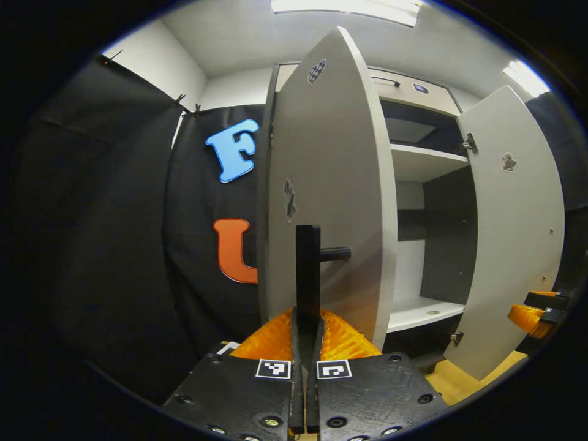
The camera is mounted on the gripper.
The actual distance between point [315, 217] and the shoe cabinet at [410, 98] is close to 439 mm.
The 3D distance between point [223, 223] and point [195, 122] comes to 701 mm.
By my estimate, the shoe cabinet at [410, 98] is 322 mm from the camera.
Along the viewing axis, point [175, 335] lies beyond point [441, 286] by 304 mm.
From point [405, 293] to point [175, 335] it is 1178 mm.
